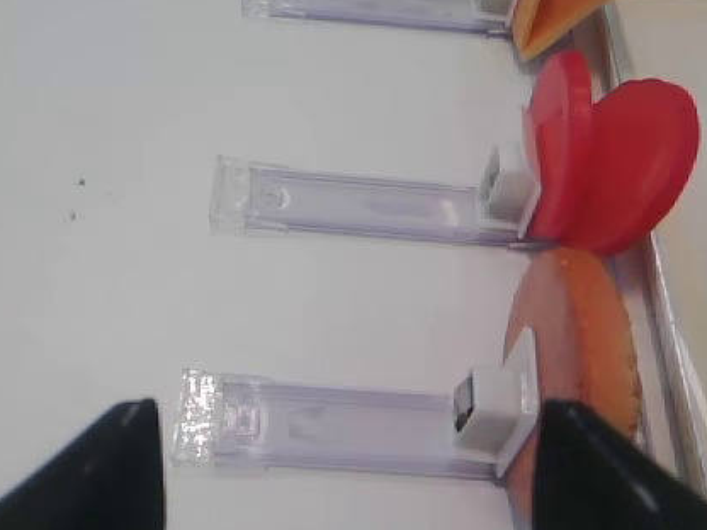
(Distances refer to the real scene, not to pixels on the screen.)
- Euclidean distance the spot at pixel (644, 374) to the spot at pixel (24, 240): 25 cm.
- the spot at pixel (213, 101) range from camera: 38 cm.
- more distant: the spot at pixel (208, 109) or the spot at pixel (4, 437): The spot at pixel (208, 109).
- the spot at pixel (213, 101) ↔ the spot at pixel (191, 379) distance: 14 cm.
- the spot at pixel (240, 500) z-depth: 29 cm.
- depth at the spot at pixel (24, 240): 34 cm.
- depth reading for the spot at pixel (644, 374): 31 cm.
